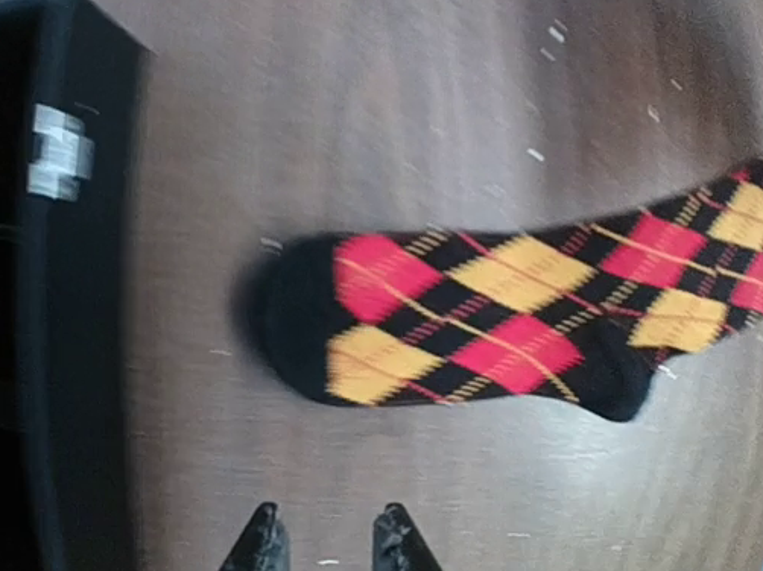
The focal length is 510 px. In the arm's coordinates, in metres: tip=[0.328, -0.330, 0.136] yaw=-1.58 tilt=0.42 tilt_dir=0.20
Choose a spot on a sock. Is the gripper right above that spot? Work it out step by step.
Sock: at (570, 313)
Spot straight below the gripper: (357, 383)
Offset right in the image ≈ 0.095 m
Offset up in the image ≈ 0.028 m
Image right, in the arm's axes = (cos(yaw), sin(yaw)) = (cos(-1.58), sin(-1.58)) = (-0.009, -1.000)
Image up, in the arm's axes = (-sin(yaw), cos(yaw)) = (1.000, -0.009)
Move = offset right × image right + offset up × image up = 0.095 × (-0.009, -1.000) + 0.028 × (1.000, -0.009) = (0.027, -0.095) m
Goal = tip + move = (0.328, -0.330) + (0.027, -0.095) = (0.355, -0.425) m
Length of the move = √(0.027² + (-0.095)²) = 0.099 m
Lined up (within 0.02 m)? 0.099 ≥ 0.02, so no
